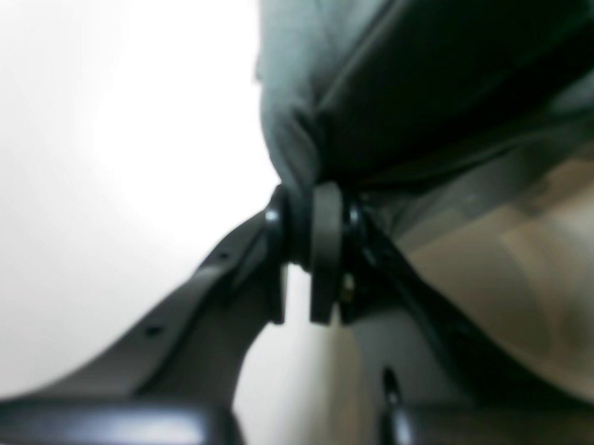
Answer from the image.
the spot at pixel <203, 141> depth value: 18.3 cm
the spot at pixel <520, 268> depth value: 14.6 cm
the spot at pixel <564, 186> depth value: 15.3 cm
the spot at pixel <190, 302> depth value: 6.7 cm
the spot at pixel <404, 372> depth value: 6.8 cm
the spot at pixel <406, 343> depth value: 6.8 cm
